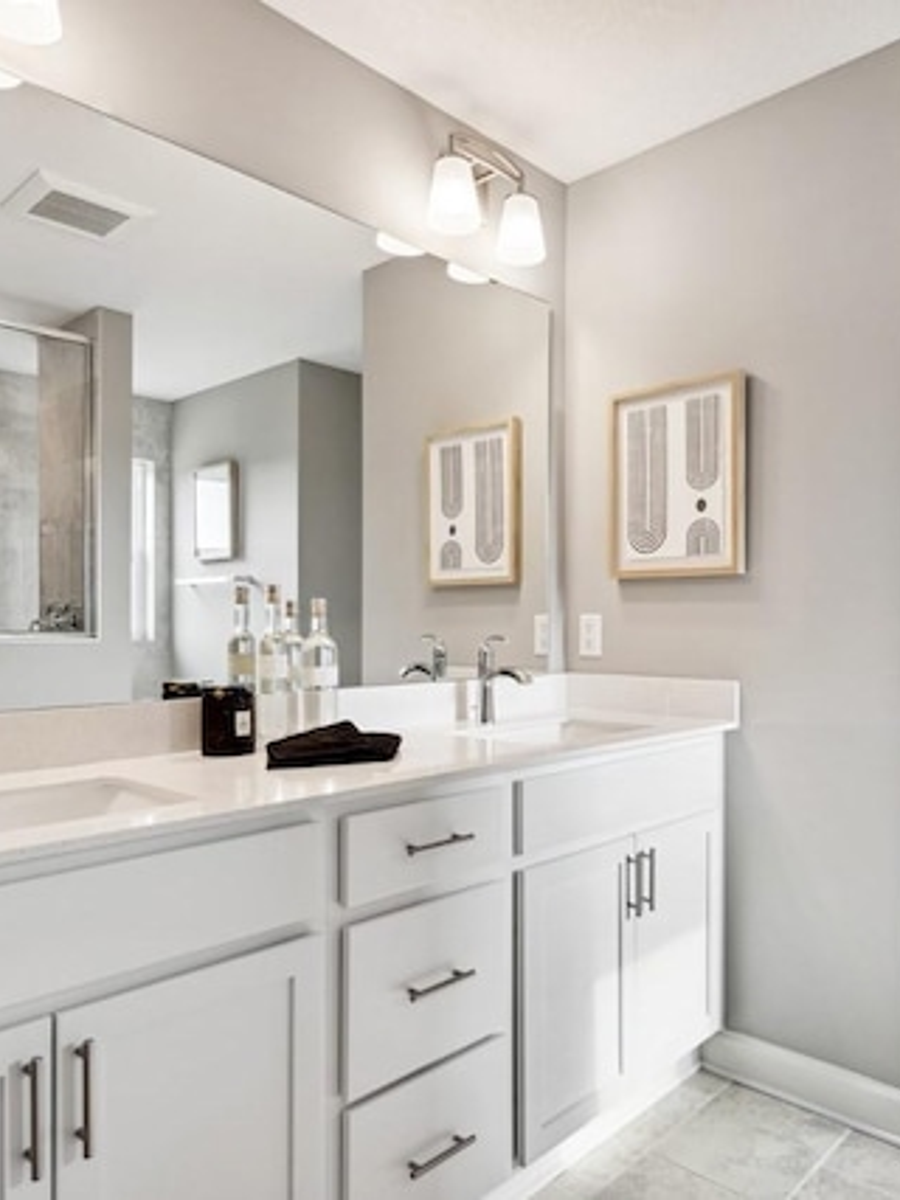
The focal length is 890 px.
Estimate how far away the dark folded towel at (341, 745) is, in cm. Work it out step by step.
Opposite edges: (264, 748), (401, 739)
Physical size ~ 25.0 cm
Apparent size = sqrt((401 - 264)**2 + (748 - 739)**2) = 137 px
Depth = focal length * physical size / apparent size = 890 * 25.0 / 137 = 162.4 cm
